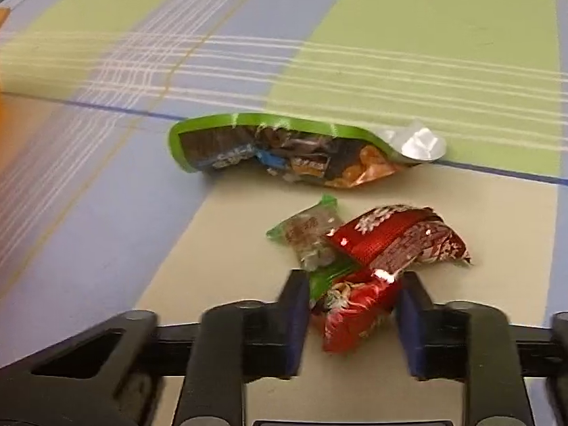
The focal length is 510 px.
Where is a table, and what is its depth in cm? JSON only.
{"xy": [421, 46], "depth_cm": 28.5}
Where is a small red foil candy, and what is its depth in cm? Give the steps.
Pixel: (353, 306)
Edge pixels: (322, 343), (385, 271)
Apparent size = √((385 - 322)² + (343 - 271)²) = 96 px
Physical size ≈ 2.8 cm
Depth = focal length × physical size / apparent size = 510 × 2.8 / 96 = 14.9 cm
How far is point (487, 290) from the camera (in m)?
0.172
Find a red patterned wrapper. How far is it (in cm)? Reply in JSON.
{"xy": [397, 239], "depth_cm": 15.5}
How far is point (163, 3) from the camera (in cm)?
37.8
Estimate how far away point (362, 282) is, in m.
0.143
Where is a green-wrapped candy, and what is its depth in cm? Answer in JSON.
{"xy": [303, 228], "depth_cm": 18.3}
